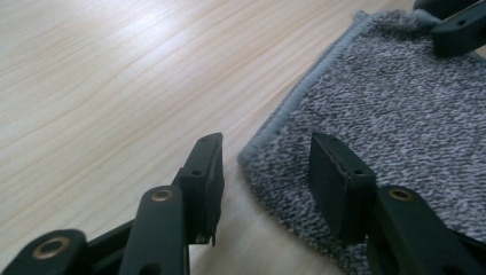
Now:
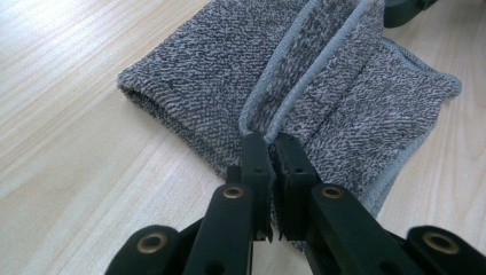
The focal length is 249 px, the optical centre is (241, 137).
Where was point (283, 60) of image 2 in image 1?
out of view
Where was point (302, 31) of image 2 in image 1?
out of view
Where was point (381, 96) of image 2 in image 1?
out of view
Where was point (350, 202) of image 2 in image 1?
on the gripper
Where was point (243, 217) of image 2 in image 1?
on the gripper
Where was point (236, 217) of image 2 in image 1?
on the gripper
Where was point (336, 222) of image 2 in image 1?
on the gripper
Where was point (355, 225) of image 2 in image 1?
on the gripper
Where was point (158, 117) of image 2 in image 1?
hidden
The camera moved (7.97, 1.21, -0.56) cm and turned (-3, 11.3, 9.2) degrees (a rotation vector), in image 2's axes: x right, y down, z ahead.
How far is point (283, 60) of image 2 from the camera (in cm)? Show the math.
Same point in image 1: out of view, so can't triangulate
Depth by eye ≈ 12.3 cm
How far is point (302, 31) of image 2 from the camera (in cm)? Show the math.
Same point in image 1: out of view, so can't triangulate
Depth by eye ≈ 13.5 cm
